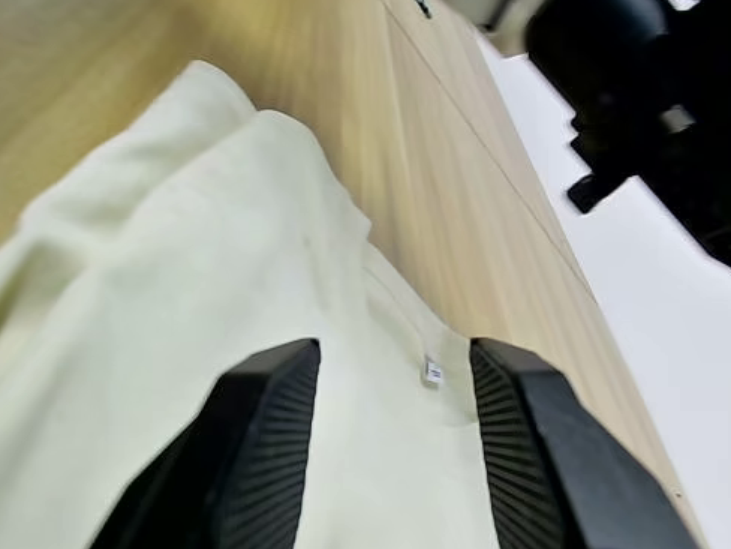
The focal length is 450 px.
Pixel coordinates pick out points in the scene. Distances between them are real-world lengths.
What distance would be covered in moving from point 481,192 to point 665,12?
12.47 inches

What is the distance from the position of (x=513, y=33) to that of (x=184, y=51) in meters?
0.161

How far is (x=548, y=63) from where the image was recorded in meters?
0.225

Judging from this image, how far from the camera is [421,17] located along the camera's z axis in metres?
0.656

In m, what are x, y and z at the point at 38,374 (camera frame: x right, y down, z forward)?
(-0.094, 0.029, 0.126)

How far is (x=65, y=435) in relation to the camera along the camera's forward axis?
125 millimetres

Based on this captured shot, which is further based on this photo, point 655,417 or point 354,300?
point 655,417

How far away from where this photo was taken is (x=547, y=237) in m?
0.639

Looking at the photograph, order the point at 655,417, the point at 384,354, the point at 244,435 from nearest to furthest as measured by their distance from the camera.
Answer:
1. the point at 244,435
2. the point at 384,354
3. the point at 655,417

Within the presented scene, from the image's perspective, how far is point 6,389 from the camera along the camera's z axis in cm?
12.0

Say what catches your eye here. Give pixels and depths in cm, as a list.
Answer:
- small neck tag [433, 369]: 27.7 cm

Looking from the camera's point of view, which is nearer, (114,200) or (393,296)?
(114,200)

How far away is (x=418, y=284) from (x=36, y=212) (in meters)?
0.223

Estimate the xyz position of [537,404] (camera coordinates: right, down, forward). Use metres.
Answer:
(0.025, 0.019, 0.066)

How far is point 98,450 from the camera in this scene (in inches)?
5.11

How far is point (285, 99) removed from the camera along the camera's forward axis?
295 millimetres

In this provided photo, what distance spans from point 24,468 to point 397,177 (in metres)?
0.308

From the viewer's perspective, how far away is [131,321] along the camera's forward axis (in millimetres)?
154
